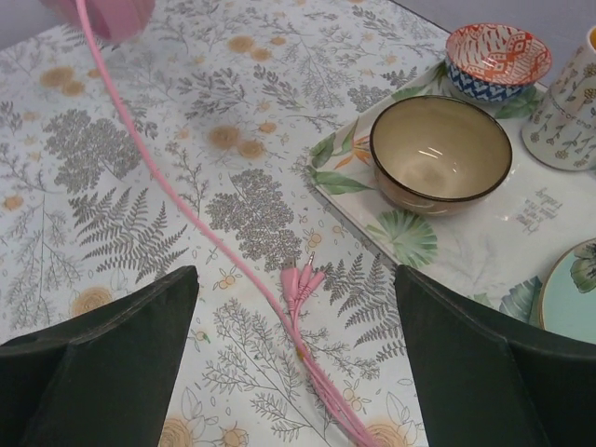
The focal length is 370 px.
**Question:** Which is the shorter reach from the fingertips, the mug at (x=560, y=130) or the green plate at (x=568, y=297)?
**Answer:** The green plate

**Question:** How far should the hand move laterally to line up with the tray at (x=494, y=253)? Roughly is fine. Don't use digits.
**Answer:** Right: nineteen centimetres

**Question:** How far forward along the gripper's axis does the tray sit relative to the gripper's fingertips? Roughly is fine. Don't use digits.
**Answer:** Thirteen centimetres

